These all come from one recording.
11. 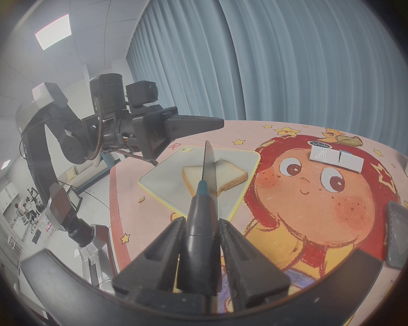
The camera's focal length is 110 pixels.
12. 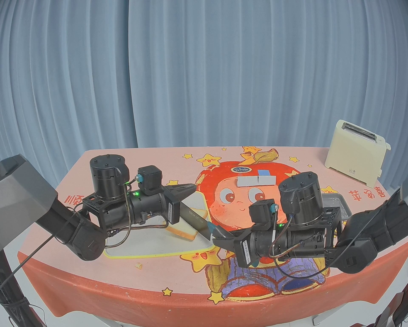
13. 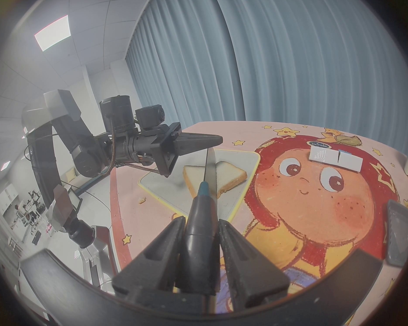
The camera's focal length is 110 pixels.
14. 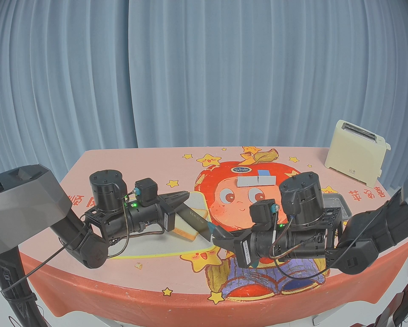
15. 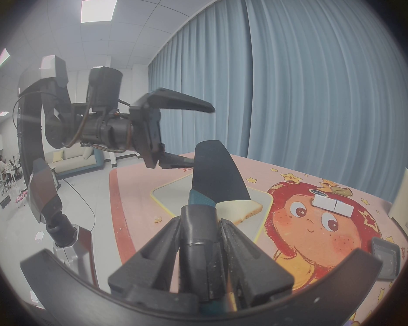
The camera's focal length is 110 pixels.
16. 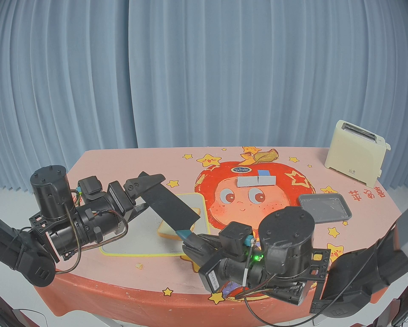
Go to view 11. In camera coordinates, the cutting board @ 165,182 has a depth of 242 mm.
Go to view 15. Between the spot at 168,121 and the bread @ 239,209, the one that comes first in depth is the bread @ 239,209.
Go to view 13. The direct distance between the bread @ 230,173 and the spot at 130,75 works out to 3673 mm.
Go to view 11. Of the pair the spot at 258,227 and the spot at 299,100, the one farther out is the spot at 299,100.
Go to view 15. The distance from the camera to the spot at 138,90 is 2469 mm.
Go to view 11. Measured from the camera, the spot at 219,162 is 218 mm away.
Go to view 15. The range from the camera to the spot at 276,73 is 655 mm.
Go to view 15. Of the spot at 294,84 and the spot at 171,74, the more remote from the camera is the spot at 171,74.
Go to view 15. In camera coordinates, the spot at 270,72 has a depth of 706 mm.
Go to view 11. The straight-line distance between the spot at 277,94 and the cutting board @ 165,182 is 956 mm.
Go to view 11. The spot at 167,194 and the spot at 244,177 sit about 146 mm from each other.
